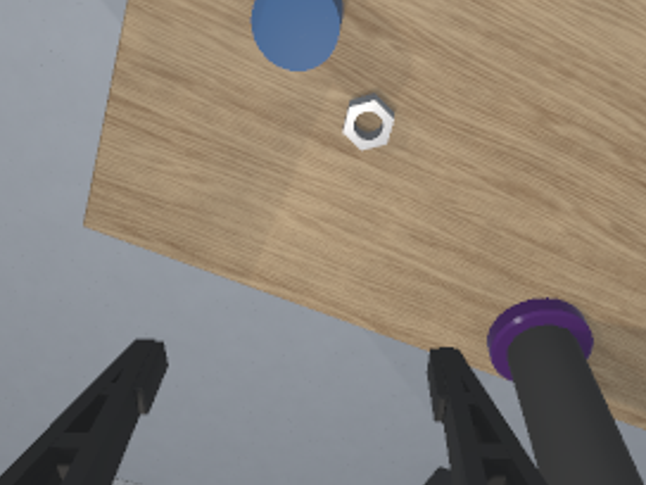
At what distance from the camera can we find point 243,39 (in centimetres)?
38.8

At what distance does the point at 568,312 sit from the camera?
1.517ft

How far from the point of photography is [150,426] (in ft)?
5.790

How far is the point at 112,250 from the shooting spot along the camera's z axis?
4.693 feet

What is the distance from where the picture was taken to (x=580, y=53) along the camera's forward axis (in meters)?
0.374

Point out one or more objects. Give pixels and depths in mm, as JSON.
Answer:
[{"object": "nut", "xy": [376, 134], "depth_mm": 403}, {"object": "cylinder", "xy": [298, 17], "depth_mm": 327}]

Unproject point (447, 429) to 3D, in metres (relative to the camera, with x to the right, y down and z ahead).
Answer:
(0.025, 0.037, 0.108)

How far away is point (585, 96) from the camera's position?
0.388 metres

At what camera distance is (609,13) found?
360mm

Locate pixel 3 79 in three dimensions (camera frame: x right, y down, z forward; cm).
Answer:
(-65.8, -33.3, 122.8)

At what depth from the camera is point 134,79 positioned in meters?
0.407
